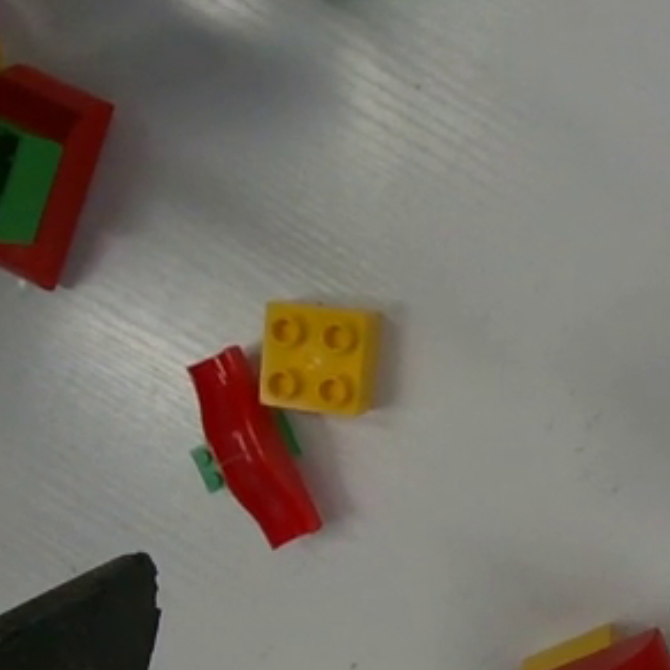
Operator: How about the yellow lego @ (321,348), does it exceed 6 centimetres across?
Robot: no
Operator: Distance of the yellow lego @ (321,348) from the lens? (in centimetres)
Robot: about 27.3 centimetres
